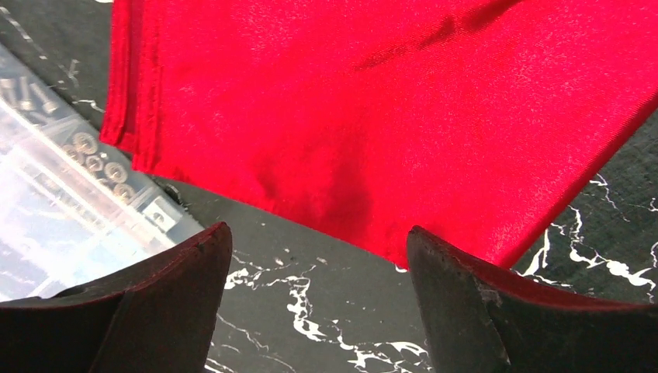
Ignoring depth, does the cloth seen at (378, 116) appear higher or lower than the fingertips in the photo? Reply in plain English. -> In the photo, the cloth seen at (378, 116) appears higher than the fingertips.
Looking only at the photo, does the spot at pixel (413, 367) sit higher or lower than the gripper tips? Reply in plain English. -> In the photo, the spot at pixel (413, 367) appears lower than the gripper tips.
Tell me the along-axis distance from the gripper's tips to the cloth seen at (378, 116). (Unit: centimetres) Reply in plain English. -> 5.1 centimeters in the pointing direction.
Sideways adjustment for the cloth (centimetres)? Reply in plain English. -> Around 3.0 centimeters to the right.
